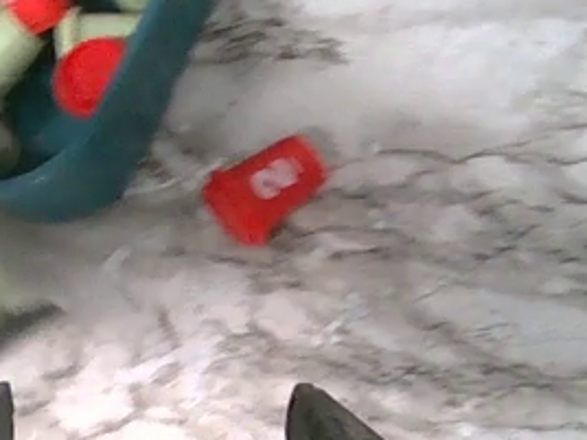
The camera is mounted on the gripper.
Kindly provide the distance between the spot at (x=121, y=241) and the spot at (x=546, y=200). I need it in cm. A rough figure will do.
about 17 centimetres

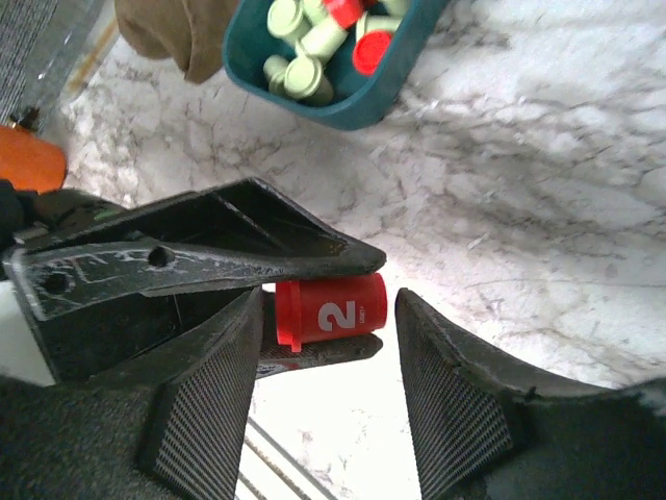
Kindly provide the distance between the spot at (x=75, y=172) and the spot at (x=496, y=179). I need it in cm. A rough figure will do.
about 52 centimetres

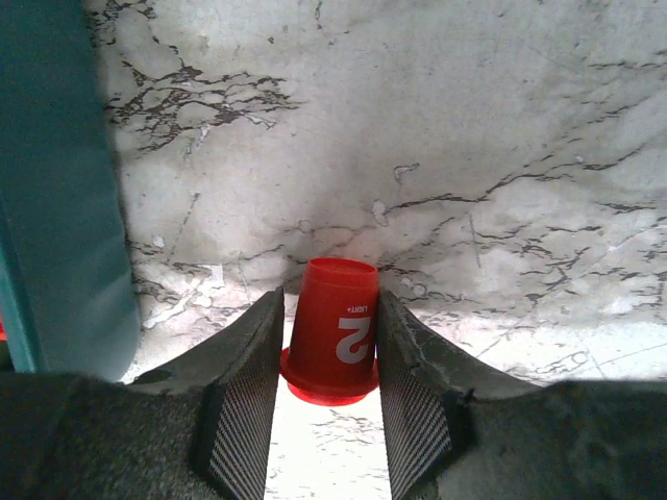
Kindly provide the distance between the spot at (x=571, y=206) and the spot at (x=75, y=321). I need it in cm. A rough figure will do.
about 16 centimetres

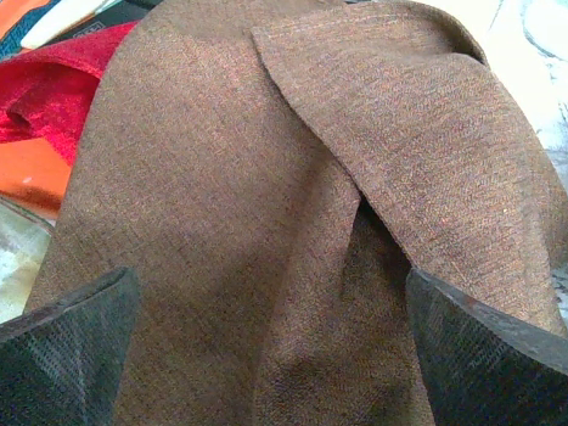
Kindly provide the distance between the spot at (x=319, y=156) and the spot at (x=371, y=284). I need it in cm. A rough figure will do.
about 6 centimetres

